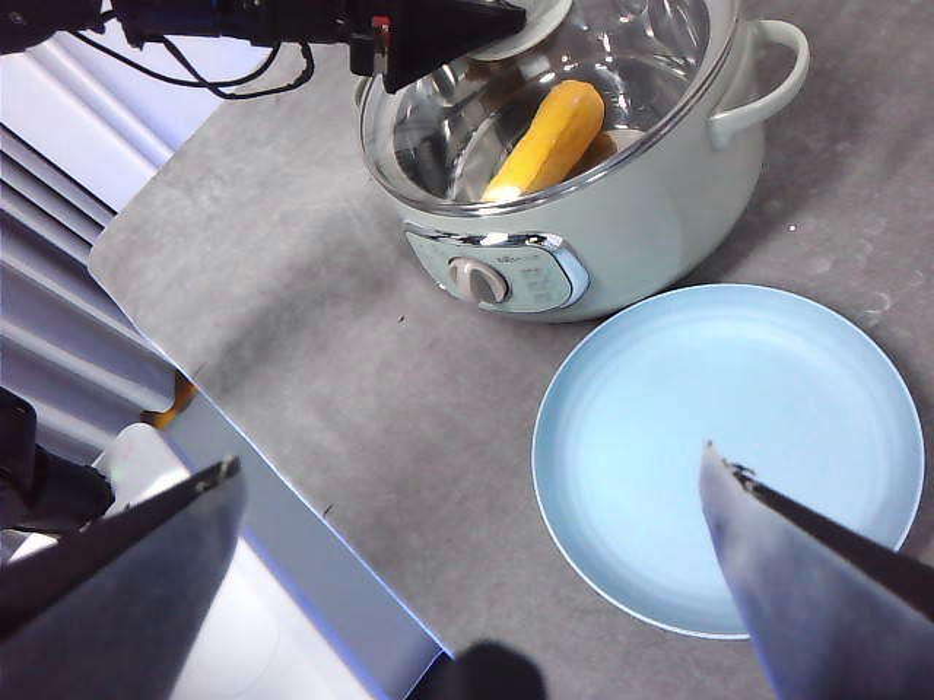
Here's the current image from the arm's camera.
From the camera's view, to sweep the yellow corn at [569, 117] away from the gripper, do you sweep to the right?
yes

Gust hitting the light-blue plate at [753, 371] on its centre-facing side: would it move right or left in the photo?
right

